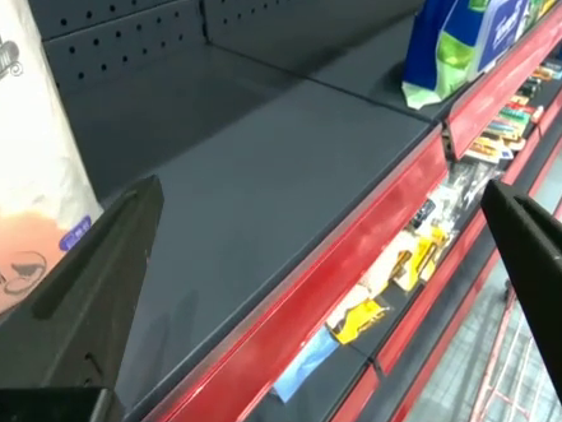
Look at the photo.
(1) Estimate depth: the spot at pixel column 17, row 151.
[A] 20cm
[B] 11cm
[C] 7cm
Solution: [A]
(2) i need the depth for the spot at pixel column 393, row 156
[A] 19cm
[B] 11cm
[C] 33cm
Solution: [C]
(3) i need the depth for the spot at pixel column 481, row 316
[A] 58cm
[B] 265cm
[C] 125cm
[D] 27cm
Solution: [C]
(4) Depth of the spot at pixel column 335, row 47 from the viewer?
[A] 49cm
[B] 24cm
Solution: [A]
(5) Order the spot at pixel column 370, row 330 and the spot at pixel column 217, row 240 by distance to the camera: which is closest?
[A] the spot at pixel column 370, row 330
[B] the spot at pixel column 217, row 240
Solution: [B]
